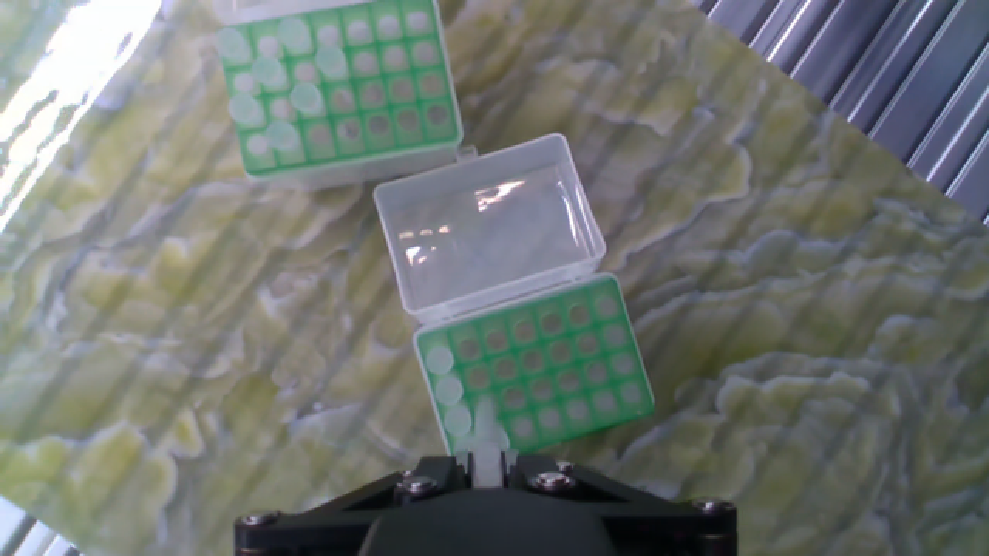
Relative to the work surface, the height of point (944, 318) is 0.0 cm.
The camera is 53.2 cm above the work surface.
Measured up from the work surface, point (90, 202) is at 0.0 cm.
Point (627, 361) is 13.5 cm above the work surface.
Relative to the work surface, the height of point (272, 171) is 13.5 cm.
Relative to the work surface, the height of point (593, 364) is 13.4 cm.
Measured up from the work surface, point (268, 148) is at 13.9 cm.
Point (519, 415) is 13.3 cm above the work surface.
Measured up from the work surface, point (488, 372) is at 13.4 cm.
